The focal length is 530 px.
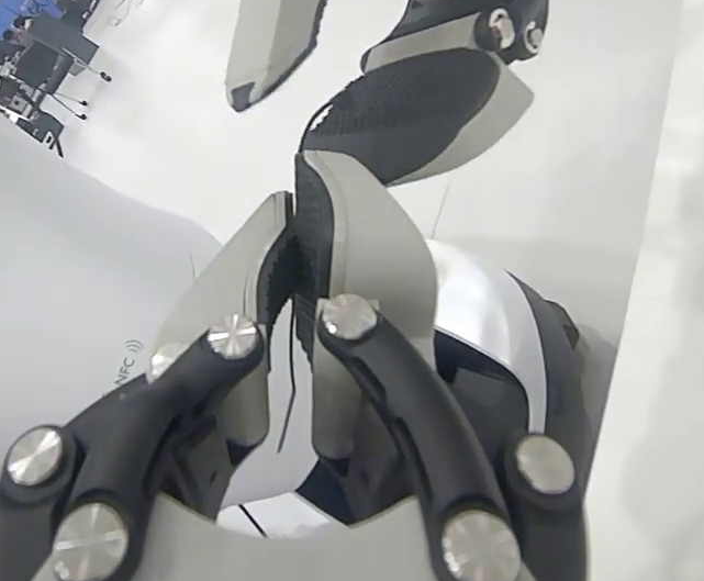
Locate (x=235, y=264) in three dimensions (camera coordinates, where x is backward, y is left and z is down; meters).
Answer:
(-0.106, 0.022, -0.005)

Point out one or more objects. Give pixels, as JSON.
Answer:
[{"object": "thin black zip tie", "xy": [292, 386]}]

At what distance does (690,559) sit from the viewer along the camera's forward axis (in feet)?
0.90

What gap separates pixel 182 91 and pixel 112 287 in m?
2.75

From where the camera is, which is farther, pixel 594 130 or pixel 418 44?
pixel 594 130

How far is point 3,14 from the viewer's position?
3.36 metres

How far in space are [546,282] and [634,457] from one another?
0.86 meters

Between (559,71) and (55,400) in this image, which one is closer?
(55,400)

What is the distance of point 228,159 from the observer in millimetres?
2124

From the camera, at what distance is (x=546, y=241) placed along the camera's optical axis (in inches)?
45.43

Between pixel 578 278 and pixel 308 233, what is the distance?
107.6 centimetres

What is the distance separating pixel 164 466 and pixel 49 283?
255 mm

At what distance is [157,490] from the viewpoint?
2.73 inches

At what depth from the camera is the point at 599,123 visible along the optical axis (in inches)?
46.02

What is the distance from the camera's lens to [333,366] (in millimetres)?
89

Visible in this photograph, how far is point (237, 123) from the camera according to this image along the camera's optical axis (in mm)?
2201

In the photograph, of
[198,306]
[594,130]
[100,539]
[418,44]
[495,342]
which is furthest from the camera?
[594,130]

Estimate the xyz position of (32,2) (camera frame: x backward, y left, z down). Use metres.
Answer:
(-3.384, 2.400, -2.168)
